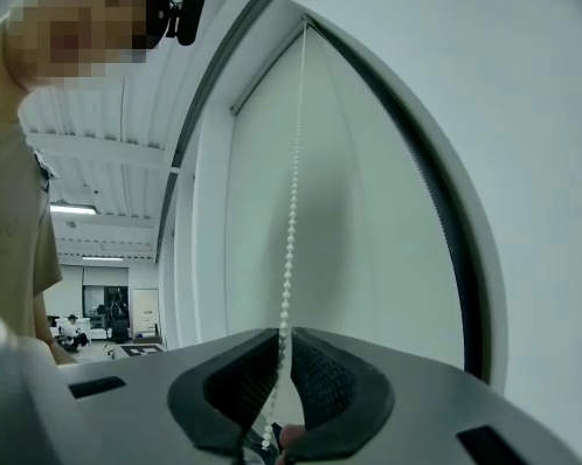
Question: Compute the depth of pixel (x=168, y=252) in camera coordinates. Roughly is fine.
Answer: 2.9 m

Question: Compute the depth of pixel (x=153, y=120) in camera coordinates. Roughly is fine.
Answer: 1.3 m

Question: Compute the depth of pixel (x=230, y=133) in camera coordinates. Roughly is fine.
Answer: 1.1 m

